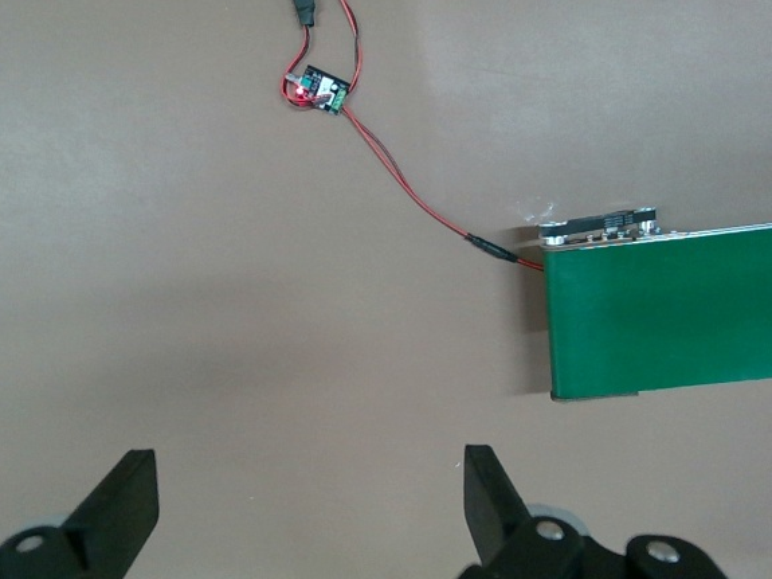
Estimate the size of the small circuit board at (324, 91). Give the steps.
Physical span ≈ 5.0 cm
Opposite edges: (300, 81), (344, 100)
Span in the image = sqrt((344 - 300)^2 + (100 - 81)^2) = 48 px
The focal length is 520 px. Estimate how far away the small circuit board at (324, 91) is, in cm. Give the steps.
Depth = focal length * physical span / span in the image = 520 * 5.0 / 48 = 54.2 cm
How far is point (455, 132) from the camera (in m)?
0.545
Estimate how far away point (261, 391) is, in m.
0.602
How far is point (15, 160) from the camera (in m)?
0.572
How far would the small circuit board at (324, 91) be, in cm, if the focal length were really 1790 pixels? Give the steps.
Depth = focal length * physical span / span in the image = 1790 * 5.0 / 48 = 186.5 cm
